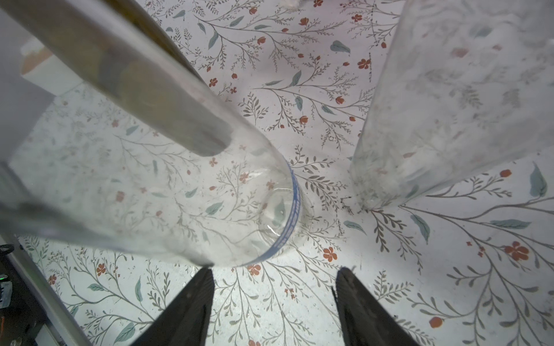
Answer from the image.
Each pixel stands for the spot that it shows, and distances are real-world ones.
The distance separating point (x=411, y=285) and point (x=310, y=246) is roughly 0.101 m.
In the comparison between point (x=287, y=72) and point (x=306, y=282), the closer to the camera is point (x=306, y=282).
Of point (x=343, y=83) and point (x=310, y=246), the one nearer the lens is point (x=310, y=246).
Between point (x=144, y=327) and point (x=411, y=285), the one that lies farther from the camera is point (x=144, y=327).
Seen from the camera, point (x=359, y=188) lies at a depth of 0.204 m.
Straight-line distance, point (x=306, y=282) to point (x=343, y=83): 0.242 m.
